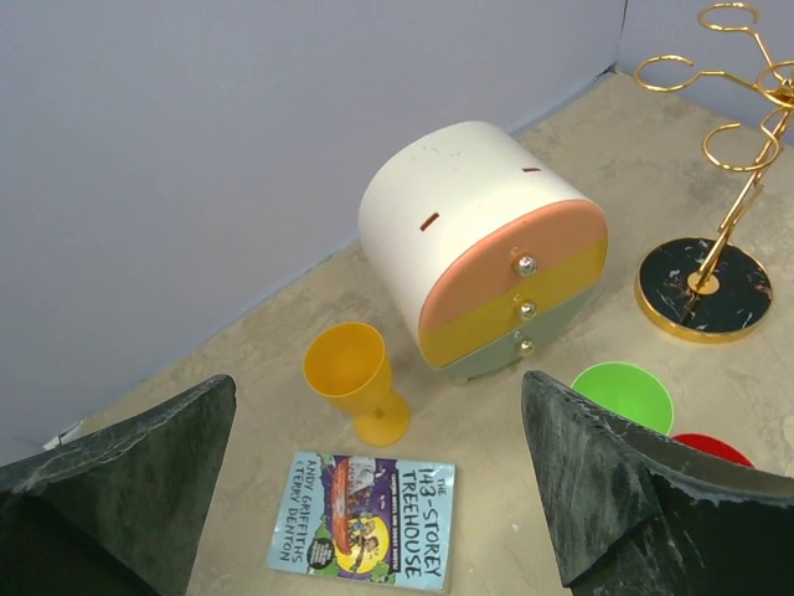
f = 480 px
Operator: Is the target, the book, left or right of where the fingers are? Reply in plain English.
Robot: Left.
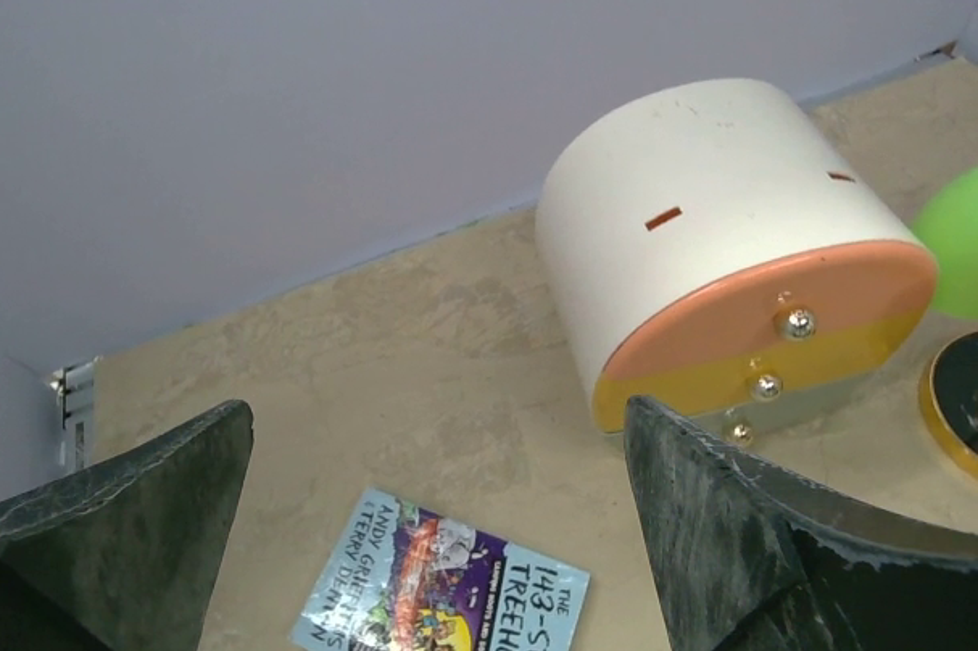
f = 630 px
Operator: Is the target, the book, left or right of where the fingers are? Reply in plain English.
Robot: Left.
